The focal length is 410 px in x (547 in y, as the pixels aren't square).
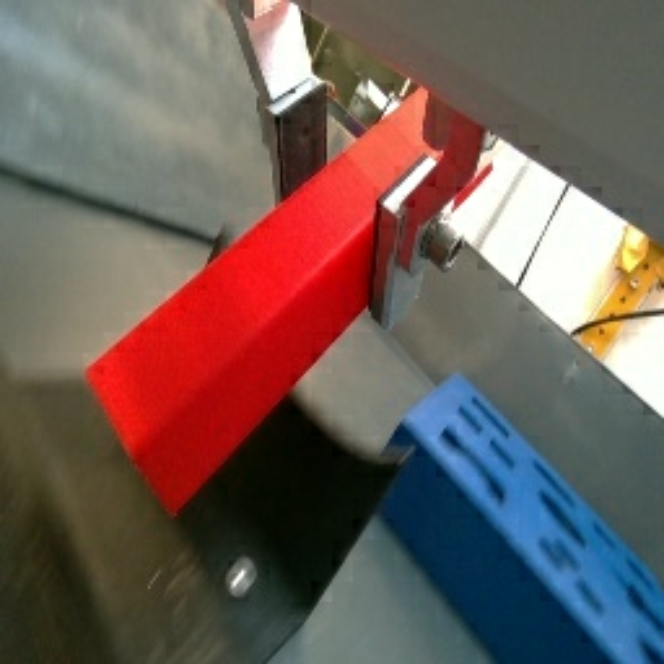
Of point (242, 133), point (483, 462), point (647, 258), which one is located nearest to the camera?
point (483, 462)

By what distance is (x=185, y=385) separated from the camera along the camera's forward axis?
9.3cm

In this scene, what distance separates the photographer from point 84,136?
0.299 m

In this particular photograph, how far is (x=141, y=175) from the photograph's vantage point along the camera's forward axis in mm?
337

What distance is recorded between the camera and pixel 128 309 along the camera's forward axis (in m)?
0.246

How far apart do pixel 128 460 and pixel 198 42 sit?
36.2 cm

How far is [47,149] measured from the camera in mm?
276

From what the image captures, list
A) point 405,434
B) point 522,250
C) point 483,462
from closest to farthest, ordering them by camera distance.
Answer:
point 405,434 < point 483,462 < point 522,250

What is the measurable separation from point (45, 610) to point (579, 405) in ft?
1.779

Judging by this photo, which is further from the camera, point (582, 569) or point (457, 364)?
point (457, 364)

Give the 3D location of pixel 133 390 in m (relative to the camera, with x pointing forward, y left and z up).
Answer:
(0.093, 0.044, -0.010)

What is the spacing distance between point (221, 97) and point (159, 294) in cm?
22.7

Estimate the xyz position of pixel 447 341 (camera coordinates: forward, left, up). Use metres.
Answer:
(0.563, -0.171, -0.010)

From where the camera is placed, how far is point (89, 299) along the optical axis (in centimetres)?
22.9

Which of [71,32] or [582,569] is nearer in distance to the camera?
[582,569]

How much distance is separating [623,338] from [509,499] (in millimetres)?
378

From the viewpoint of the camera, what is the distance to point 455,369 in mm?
552

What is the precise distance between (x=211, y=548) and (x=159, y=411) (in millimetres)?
86

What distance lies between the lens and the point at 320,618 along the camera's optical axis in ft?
0.589

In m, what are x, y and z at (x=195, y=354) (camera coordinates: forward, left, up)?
(0.097, 0.031, -0.004)

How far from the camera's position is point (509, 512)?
25.6 centimetres

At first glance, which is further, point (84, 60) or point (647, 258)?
point (647, 258)

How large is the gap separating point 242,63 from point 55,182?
26.3 cm
